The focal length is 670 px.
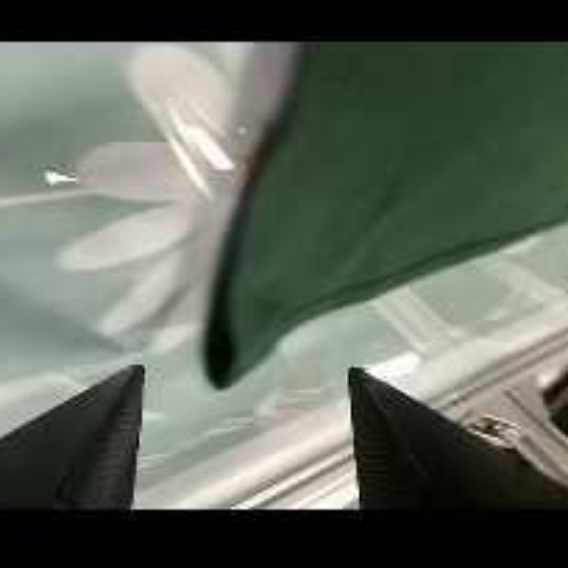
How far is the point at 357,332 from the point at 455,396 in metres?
0.174

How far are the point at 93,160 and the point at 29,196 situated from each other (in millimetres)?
13

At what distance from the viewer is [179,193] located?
140 mm

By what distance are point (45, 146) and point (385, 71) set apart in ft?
0.259

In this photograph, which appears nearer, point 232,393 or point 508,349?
point 232,393

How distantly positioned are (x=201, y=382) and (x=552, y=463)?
0.989 ft

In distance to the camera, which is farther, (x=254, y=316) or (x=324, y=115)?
(x=254, y=316)

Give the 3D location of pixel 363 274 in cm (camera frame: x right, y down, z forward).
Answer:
(2.5, -0.3, 21.7)

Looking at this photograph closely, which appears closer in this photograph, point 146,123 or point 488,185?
point 146,123

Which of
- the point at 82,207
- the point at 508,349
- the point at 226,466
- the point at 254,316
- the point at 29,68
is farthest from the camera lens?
the point at 508,349

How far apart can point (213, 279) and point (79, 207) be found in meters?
0.049

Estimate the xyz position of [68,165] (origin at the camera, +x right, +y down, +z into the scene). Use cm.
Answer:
(-3.9, -2.1, 11.9)

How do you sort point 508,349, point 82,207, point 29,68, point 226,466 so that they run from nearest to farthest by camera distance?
point 29,68 < point 82,207 < point 226,466 < point 508,349

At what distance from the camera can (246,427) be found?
245 mm

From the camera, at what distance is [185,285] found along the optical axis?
164mm

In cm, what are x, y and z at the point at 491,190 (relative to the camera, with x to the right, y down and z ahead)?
(7.0, -3.2, 23.1)

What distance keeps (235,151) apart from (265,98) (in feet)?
0.042

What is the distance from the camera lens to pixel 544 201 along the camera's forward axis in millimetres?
267

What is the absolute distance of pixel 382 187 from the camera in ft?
0.613

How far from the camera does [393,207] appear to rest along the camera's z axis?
198 mm

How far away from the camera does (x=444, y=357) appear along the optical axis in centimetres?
33.0

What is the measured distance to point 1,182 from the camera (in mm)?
112

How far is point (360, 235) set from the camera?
0.649 feet
